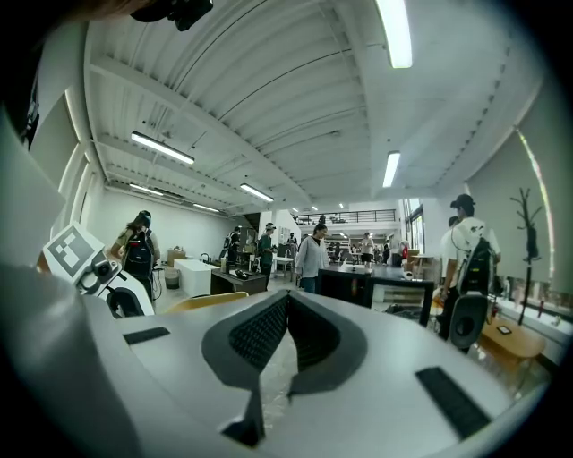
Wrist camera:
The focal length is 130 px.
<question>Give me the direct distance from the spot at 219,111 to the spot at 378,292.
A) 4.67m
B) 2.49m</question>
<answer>B</answer>
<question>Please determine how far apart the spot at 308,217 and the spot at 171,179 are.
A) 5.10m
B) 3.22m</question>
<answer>A</answer>
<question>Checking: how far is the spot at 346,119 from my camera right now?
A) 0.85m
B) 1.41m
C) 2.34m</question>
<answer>B</answer>
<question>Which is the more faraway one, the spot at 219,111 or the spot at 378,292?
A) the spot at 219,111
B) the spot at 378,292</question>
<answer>A</answer>
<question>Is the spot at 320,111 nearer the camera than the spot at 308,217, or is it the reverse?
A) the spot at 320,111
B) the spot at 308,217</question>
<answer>A</answer>
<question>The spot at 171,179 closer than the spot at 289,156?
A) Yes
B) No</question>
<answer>B</answer>
